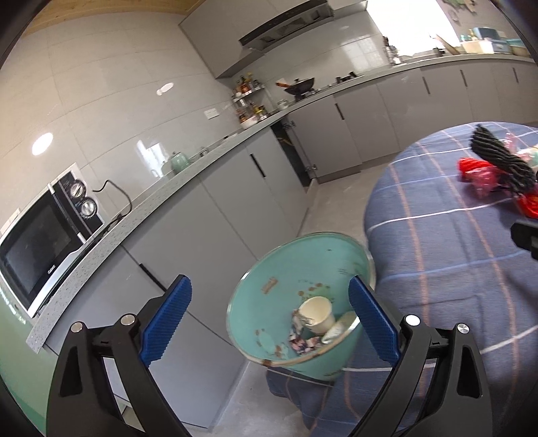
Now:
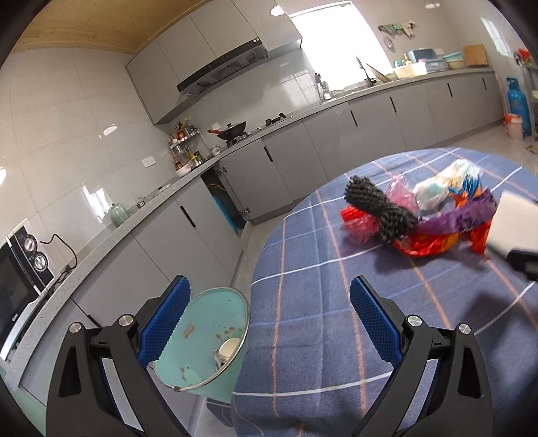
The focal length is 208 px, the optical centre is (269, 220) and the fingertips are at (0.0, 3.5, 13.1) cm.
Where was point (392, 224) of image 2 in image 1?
[523, 175]
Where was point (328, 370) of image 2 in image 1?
[486, 327]
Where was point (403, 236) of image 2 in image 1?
[523, 195]
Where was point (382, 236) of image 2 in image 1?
[513, 187]
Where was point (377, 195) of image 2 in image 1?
[503, 147]
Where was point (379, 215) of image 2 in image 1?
[507, 166]
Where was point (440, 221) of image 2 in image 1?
out of view
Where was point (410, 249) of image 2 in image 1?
[529, 208]
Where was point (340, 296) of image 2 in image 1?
[480, 246]
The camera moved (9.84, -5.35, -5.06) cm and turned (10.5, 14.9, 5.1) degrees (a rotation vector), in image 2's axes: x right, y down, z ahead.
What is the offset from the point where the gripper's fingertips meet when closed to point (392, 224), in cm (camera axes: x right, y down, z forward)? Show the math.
In image 1: (523, 175)
Lens distortion: too large to triangulate
Depth by eye ≈ 21.0 cm
Right of the camera ≈ 14.2 cm
Down from the camera ≈ 0.4 cm
From the fingertips = (right, down, depth) - fingertips = (14.2, 0.4, 21.0) - (0.0, 3.5, 13.1) = (14.2, -3.1, 7.9) cm
If I closed now, would that point be between the fingertips? no
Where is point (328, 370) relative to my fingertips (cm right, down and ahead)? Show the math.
In image 1: (486, 327)
Lens distortion: too large to triangulate
Depth by eye ≈ 15.0 cm
Right of the camera ≈ 5.5 cm
Down from the camera ≈ 13.9 cm
From the fingertips = (right, down, depth) - fingertips = (5.5, 13.9, 15.0) - (0.0, 3.5, 13.1) = (5.5, 10.4, 1.9) cm
If I closed now, would that point be between the fingertips? no
